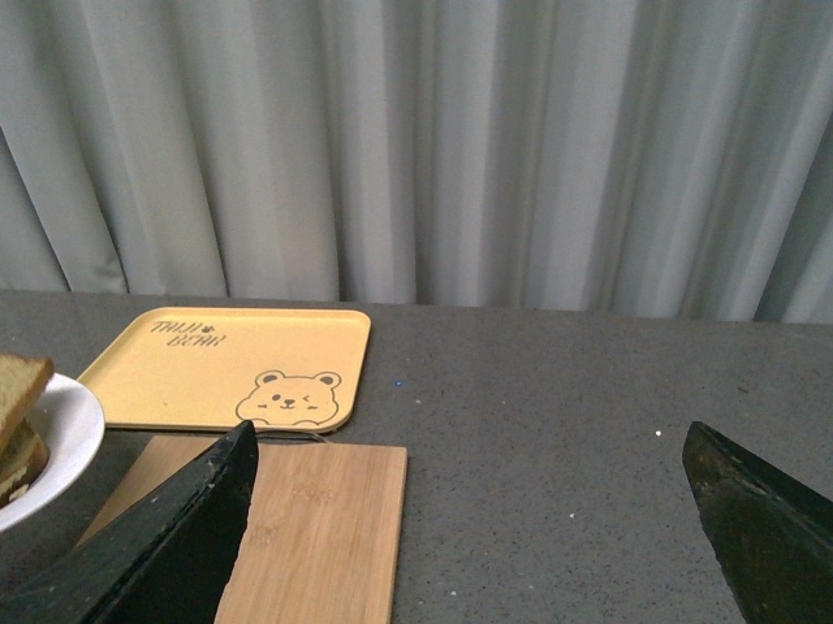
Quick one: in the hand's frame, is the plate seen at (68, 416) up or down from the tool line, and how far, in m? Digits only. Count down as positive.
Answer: 0.179
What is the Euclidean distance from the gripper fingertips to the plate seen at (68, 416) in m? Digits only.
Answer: 0.382
